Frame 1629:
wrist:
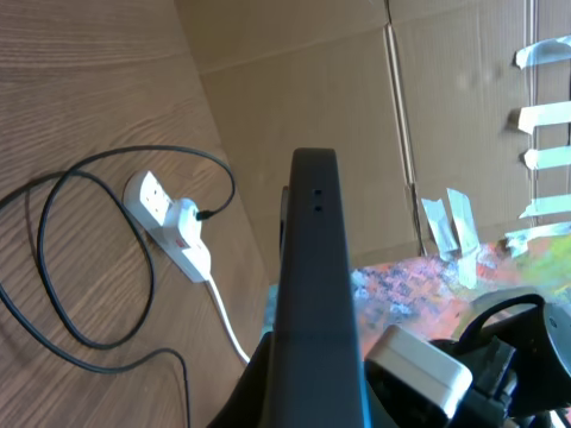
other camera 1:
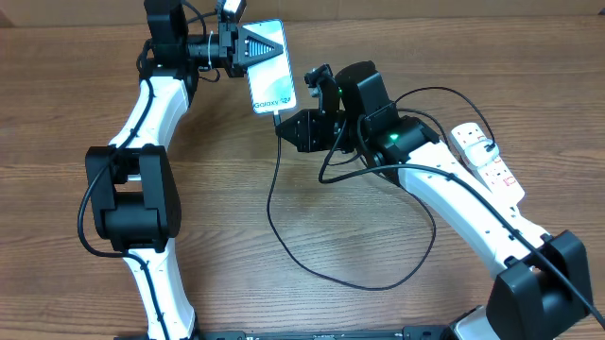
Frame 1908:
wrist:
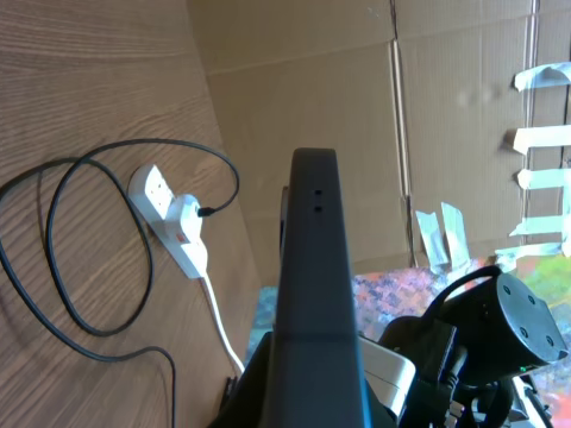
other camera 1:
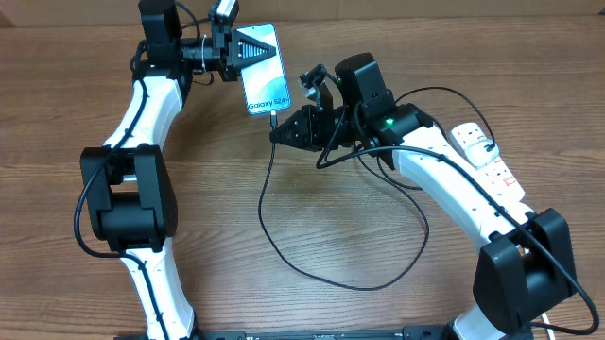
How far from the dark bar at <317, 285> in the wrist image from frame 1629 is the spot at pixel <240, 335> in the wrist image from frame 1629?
74.8 centimetres

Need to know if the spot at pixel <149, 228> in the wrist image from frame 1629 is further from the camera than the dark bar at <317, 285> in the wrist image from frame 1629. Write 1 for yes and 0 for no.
1

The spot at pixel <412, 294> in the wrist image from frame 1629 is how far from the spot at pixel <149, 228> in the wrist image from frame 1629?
85.5 centimetres

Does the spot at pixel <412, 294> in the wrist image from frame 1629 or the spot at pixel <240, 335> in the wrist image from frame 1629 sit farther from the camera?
the spot at pixel <412, 294> in the wrist image from frame 1629

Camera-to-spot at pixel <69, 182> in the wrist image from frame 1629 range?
40.6 centimetres

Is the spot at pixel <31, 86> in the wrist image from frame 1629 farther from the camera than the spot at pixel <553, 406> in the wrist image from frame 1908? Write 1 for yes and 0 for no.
0

